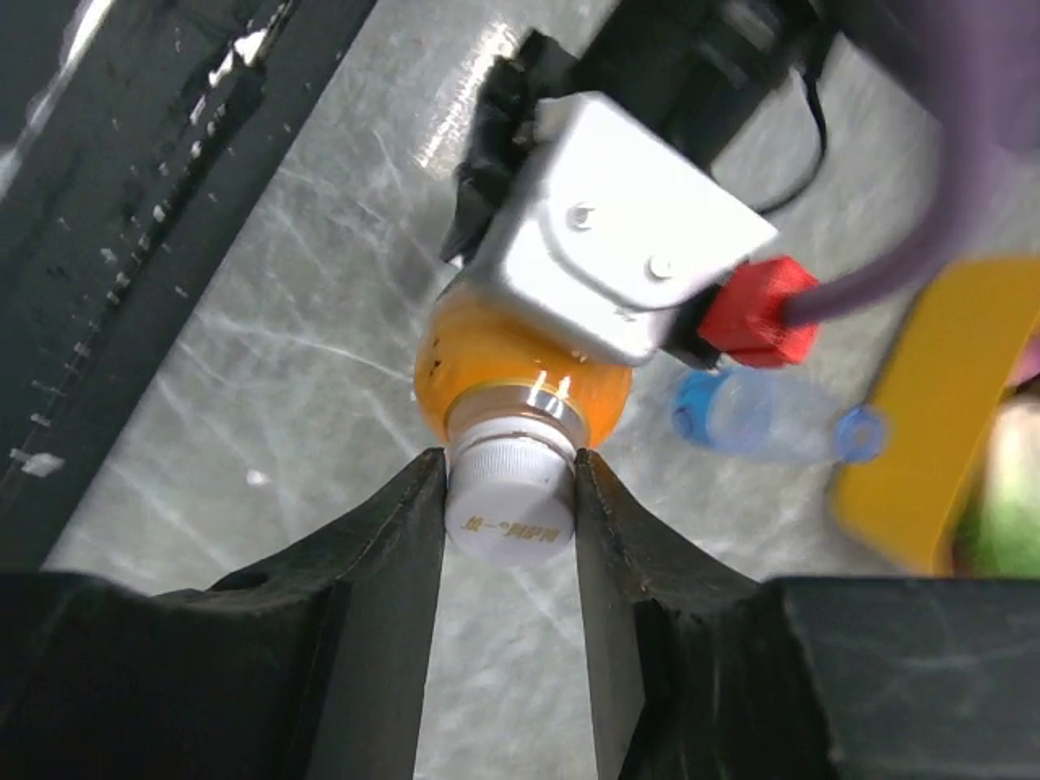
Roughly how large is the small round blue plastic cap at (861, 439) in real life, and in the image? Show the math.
Real size ≈ 3.2 cm
Edges: (861, 407), (861, 462)
Apparent size = 462 − 407 = 55 px
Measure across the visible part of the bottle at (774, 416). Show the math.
Real size ≈ 14.0 cm
Edges: (673, 405), (886, 429)
Apparent size = √((886 − 673)² + (429 − 405)²) = 214 px
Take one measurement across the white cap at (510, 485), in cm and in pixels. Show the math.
Real size ≈ 3.3 cm
Edges: (510, 418), (510, 564)
Apparent size = 564 − 418 = 146 px
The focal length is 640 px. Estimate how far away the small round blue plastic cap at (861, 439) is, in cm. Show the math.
Distance from the camera = focal length × real size / apparent size = 640 × 3.2 / 55 = 37.2 cm
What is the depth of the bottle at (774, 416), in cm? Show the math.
Distance from the camera = focal length × real size / apparent size = 640 × 14.0 / 214 = 41.9 cm
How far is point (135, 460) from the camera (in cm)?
34.8
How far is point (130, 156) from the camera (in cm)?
31.7
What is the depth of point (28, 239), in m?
0.306
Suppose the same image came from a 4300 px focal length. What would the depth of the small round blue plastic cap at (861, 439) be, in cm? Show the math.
Distance from the camera = focal length × real size / apparent size = 4300 × 3.2 / 55 = 250.2 cm
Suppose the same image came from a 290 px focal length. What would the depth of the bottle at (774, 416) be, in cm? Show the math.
Distance from the camera = focal length × real size / apparent size = 290 × 14.0 / 214 = 19.0 cm
